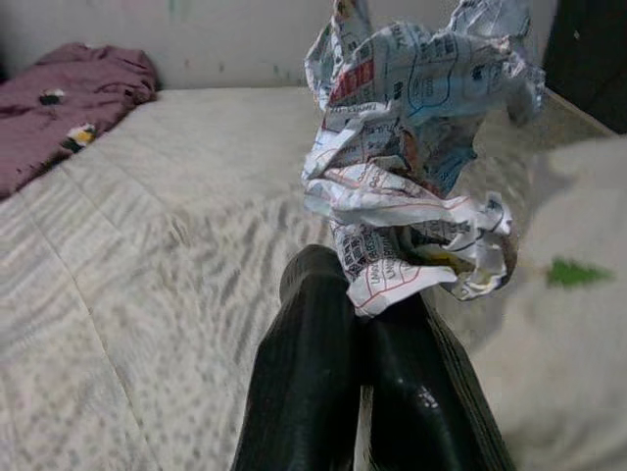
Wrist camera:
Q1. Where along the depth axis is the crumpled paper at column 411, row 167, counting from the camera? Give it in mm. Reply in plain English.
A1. 84 mm.

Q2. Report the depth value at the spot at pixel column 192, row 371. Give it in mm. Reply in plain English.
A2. I'd estimate 424 mm.

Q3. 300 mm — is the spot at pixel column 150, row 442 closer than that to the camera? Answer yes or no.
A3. No

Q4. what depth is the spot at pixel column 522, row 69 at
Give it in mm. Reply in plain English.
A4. 81 mm, roughly.

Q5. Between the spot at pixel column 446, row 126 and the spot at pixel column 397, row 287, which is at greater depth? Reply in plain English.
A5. The spot at pixel column 446, row 126 is deeper.

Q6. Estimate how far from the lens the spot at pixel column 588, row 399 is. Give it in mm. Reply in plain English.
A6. Close to 252 mm.

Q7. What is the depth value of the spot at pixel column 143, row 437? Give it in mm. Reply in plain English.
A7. Depth: 368 mm.

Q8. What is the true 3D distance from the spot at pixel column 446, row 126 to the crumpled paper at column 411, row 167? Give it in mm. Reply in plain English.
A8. Around 12 mm, point to point.

